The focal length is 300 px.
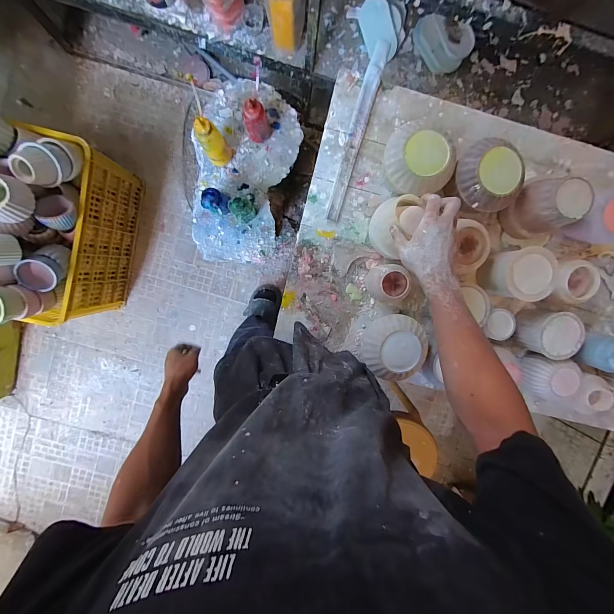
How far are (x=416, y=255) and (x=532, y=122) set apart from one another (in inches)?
38.45

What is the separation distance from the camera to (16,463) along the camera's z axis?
4.656 ft

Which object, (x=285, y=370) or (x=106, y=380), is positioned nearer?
(x=285, y=370)

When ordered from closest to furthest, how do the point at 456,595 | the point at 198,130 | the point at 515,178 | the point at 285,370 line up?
the point at 456,595 < the point at 285,370 < the point at 515,178 < the point at 198,130

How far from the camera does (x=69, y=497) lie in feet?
4.782

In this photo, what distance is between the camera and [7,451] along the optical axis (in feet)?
4.579

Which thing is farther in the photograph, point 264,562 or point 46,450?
point 46,450

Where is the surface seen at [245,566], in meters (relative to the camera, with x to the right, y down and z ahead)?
(-0.039, 0.164, 0.192)

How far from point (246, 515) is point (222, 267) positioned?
3.995ft

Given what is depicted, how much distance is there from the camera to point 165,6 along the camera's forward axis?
0.929 metres

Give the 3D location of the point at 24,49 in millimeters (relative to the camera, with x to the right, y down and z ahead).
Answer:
(-1148, -1046, 1230)

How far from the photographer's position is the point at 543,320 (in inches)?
23.16

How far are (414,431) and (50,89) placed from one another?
197.0 centimetres

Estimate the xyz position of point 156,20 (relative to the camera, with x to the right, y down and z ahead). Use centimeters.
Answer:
(-46.8, -89.2, 94.3)

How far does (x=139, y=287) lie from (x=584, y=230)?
4.919 feet

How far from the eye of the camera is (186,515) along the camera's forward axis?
225mm

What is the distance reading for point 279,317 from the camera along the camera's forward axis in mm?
656

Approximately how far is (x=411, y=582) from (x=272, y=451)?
147 millimetres

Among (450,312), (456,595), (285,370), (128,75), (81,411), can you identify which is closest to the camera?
(456,595)

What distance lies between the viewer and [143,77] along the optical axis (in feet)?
4.042

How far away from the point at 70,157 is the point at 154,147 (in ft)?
1.569

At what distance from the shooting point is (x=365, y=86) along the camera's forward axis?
59.0 cm

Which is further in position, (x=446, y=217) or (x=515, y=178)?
(x=515, y=178)
